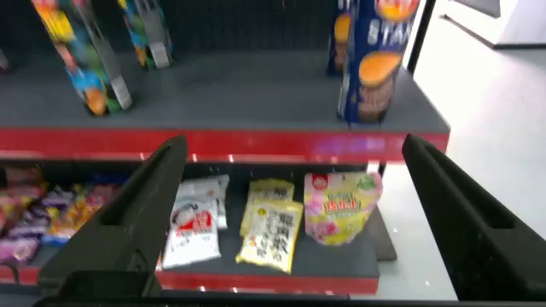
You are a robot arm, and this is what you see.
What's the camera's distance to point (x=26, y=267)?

That's 0.687 metres.

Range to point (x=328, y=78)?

I'd estimate 0.480 metres.

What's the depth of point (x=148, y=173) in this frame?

About 0.098 metres.

